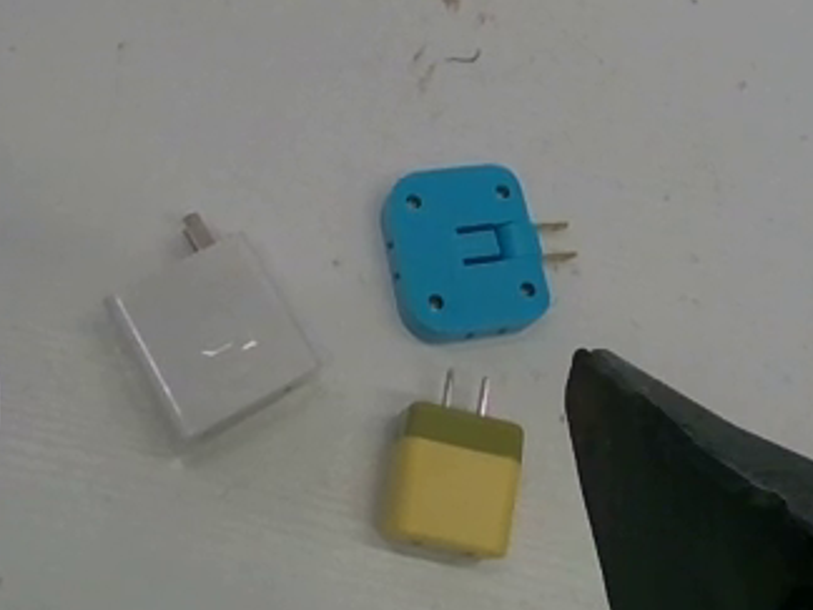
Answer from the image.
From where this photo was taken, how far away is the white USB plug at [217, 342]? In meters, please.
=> Approx. 0.327 m
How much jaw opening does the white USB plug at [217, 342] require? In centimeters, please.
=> Approx. 5.1 cm
